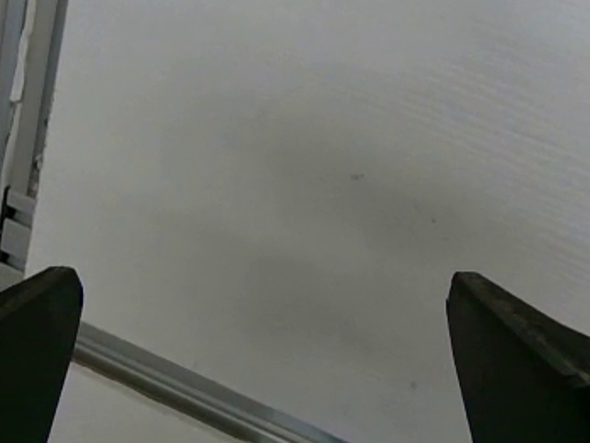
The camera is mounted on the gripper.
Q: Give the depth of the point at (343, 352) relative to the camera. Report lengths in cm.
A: 32.2 cm
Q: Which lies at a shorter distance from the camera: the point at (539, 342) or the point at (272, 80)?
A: The point at (539, 342)
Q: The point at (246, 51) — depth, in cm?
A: 28.9 cm
